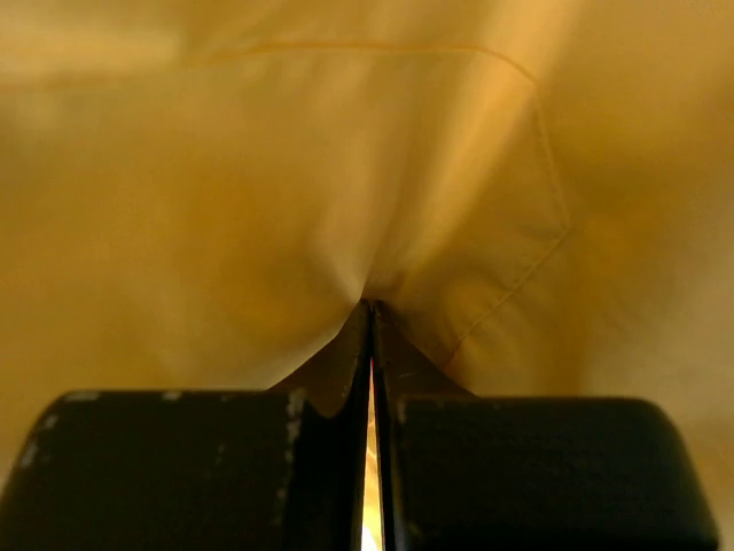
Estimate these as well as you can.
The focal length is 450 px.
What's the distance from my viewpoint to the point at (x=229, y=175)? Tell me briefly. Answer: Estimated at 15.3 cm.
What's the distance to the point at (x=418, y=263) from the camera position? Tell me briefly. Answer: It's 15.2 cm away.
If I'm looking through this camera, how far away is the point at (x=400, y=140)? Tell me briefly. Answer: It's roughly 14.1 cm from the lens.
camera to the point at (x=393, y=149) distance pls
Tell me briefly. Answer: The camera is 14.2 cm from the point at (x=393, y=149).
Is the point at (x=451, y=91) out past 9.6 cm from the camera? (Y/N) Answer: Y.
